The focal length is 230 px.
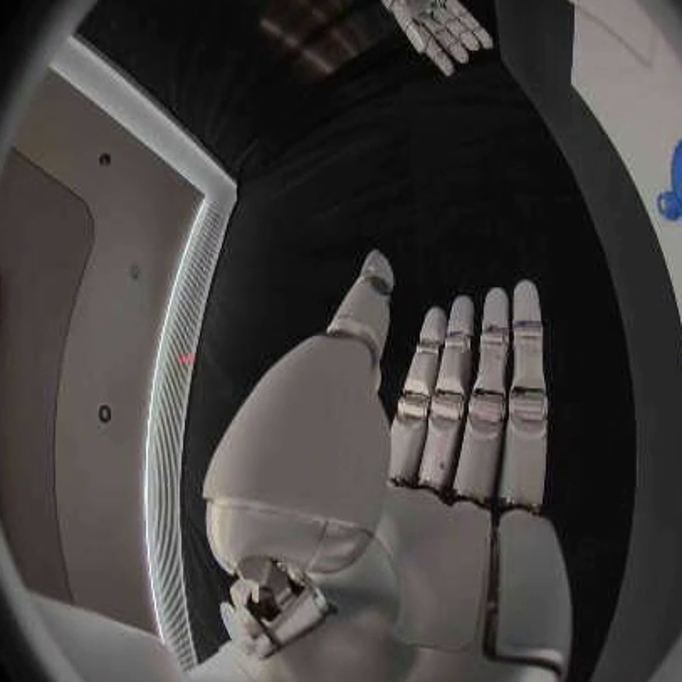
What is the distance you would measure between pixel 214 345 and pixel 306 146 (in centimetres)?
112.8

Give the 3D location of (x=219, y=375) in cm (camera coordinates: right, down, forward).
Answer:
(-73.1, 15.6, 126.6)

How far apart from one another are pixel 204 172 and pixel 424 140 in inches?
60.99

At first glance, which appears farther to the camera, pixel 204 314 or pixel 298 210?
pixel 204 314

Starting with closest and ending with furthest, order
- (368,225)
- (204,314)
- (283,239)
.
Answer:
(368,225)
(283,239)
(204,314)

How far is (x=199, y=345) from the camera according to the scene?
4.940ft

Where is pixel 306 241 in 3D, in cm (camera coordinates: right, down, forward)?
(-16.3, -36.8, 102.0)

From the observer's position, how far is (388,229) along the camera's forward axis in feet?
2.454

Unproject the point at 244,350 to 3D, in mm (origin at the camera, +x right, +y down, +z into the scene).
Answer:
(-501, 34, 1136)

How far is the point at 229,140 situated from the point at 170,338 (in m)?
1.171

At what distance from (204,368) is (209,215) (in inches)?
34.99

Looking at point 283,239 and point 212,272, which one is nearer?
point 283,239

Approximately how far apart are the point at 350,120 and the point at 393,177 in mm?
527

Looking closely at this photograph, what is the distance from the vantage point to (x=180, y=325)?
1408mm

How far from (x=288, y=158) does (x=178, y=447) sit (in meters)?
1.664

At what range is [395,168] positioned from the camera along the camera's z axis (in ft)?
2.679

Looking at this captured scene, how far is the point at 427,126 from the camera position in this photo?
2.491 ft

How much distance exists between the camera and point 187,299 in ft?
4.698

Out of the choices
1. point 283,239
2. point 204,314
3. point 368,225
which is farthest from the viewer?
point 204,314

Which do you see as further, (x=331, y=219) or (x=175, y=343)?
(x=175, y=343)

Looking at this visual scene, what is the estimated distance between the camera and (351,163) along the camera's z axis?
960 millimetres

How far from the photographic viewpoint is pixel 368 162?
2.966ft

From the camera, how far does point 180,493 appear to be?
1293mm
